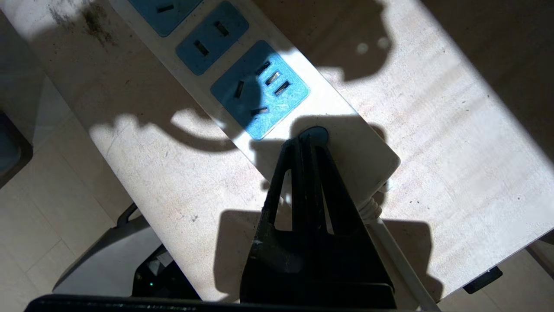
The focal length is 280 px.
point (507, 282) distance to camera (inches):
32
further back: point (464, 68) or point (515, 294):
point (515, 294)
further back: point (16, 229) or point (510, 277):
point (16, 229)
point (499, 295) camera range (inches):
32
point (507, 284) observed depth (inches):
32
